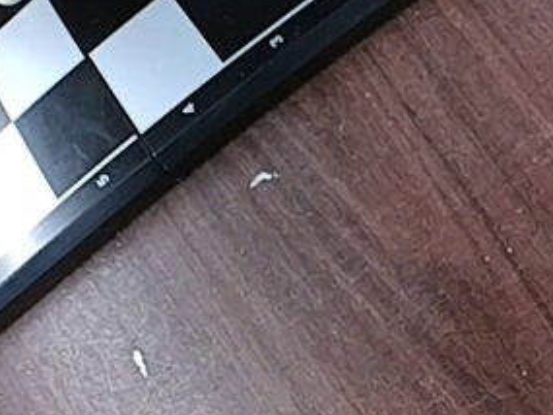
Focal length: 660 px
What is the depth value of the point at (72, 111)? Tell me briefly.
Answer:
Looks like 19.5 cm.
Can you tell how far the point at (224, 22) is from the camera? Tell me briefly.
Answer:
Looks like 18.9 cm.
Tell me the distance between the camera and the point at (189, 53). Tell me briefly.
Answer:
19.0 cm or so.
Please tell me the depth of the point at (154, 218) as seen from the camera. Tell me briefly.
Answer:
20.4 cm, roughly.
